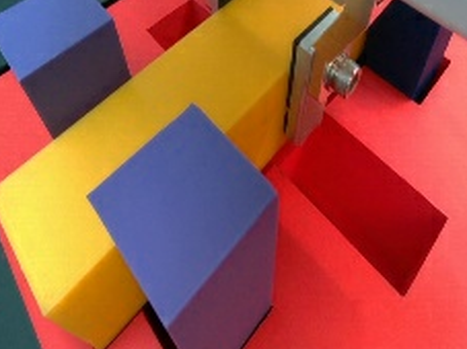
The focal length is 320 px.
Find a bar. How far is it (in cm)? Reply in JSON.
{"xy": [165, 81], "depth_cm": 11.1}
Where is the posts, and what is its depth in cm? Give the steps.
Pixel: (194, 228)
Edge pixels: (140, 281), (276, 213)
Size in the image = sqrt((276 - 140)**2 + (281 - 213)**2) = 152 px
Physical size ~ 3.0 cm
Depth = focal length * physical size / size in the image = 320 * 3.0 / 152 = 6.3 cm
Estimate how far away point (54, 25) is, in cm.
10.2
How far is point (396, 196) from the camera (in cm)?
14.2
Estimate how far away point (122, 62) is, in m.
0.113
